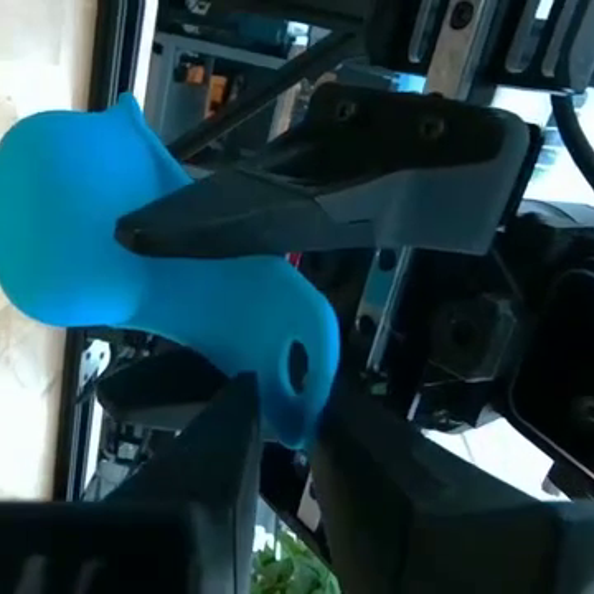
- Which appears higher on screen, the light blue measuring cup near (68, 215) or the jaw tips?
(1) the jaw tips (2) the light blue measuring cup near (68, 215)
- 2
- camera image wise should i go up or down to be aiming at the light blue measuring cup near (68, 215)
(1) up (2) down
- 1
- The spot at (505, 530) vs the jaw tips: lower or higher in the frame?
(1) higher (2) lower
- 2
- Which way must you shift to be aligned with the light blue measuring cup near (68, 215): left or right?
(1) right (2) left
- 2
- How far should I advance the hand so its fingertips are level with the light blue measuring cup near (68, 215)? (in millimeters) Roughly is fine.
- 19 millimeters
